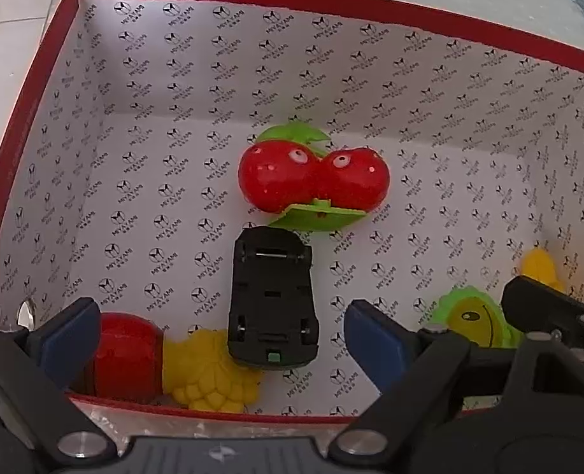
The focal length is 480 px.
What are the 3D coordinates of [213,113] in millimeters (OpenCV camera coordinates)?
(-48, -76, 282)

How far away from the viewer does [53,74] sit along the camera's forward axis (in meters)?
0.180

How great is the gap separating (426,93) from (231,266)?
0.152 metres

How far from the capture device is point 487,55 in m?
0.237

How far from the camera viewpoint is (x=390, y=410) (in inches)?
2.87

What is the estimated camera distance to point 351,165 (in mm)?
239

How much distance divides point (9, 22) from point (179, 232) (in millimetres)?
890

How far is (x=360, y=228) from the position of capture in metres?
0.277

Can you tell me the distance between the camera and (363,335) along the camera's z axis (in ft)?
0.414

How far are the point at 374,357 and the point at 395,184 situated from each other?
0.191 m

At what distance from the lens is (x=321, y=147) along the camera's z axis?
0.286 meters

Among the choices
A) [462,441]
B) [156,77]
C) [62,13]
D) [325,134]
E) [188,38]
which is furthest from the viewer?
[325,134]

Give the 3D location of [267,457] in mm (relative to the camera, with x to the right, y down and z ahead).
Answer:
(-2, 31, 61)

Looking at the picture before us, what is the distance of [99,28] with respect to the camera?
0.699 ft

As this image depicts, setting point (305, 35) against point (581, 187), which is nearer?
point (305, 35)

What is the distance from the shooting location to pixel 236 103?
27.3cm

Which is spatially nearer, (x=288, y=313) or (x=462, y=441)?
(x=462, y=441)

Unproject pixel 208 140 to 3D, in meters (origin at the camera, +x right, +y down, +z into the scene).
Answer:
(-0.050, -0.059, 0.282)

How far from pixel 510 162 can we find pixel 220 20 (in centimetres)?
23.0

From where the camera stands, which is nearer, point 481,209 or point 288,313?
point 288,313

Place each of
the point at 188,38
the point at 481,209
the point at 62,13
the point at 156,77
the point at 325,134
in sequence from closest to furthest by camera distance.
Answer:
the point at 62,13
the point at 188,38
the point at 156,77
the point at 325,134
the point at 481,209

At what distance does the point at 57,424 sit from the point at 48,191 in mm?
158

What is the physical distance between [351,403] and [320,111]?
170 millimetres
